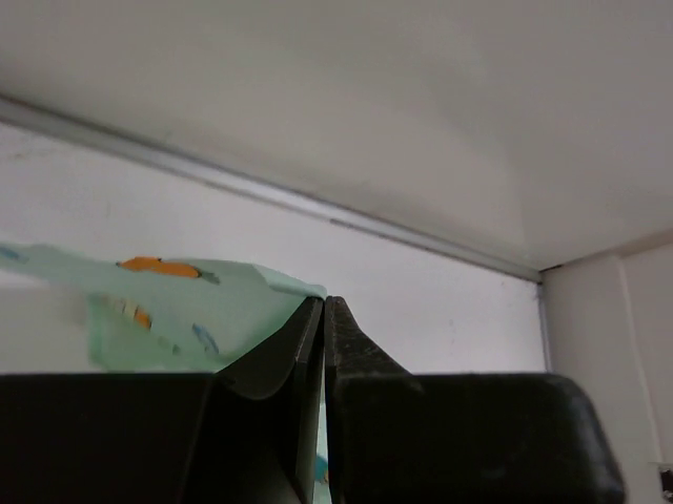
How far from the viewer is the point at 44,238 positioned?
0.417 metres

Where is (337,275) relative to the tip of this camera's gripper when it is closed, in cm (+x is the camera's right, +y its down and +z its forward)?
(0.2, 0.9, 45.0)

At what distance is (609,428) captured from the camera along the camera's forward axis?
2.474ft

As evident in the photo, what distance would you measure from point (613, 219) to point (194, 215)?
665 millimetres

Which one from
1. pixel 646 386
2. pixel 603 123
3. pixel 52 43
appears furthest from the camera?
pixel 646 386

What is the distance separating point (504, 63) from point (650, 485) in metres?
0.743

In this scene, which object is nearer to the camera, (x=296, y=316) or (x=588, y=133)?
(x=296, y=316)

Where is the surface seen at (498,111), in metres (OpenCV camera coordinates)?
(0.173, -0.159, 0.443)

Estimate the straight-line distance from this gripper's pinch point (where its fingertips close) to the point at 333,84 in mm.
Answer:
323

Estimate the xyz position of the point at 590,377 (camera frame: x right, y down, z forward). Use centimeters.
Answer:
(49.3, 23.5, 80.0)

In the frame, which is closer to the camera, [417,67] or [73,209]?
[417,67]

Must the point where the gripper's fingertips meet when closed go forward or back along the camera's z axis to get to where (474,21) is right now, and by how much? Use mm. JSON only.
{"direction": "forward", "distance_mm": 191}

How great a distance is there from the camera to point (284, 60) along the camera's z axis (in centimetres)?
38.3

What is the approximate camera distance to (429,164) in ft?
1.774

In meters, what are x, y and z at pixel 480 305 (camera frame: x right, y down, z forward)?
(0.260, 0.087, 0.759)

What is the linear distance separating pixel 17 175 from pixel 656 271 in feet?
3.215

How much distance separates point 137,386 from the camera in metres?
0.033

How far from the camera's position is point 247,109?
0.448 m

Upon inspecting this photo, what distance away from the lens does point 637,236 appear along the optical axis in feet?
2.460

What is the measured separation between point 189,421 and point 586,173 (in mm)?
640

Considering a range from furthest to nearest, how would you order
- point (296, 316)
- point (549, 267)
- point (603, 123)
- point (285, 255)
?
point (549, 267) > point (285, 255) > point (603, 123) > point (296, 316)

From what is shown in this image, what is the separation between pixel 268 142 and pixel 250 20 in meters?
0.169

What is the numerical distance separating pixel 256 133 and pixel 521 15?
0.971ft

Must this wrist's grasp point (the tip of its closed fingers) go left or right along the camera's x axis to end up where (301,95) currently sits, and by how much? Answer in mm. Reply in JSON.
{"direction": "left", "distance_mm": 34}

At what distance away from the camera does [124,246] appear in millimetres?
456

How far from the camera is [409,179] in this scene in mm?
575

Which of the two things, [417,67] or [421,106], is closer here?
[417,67]
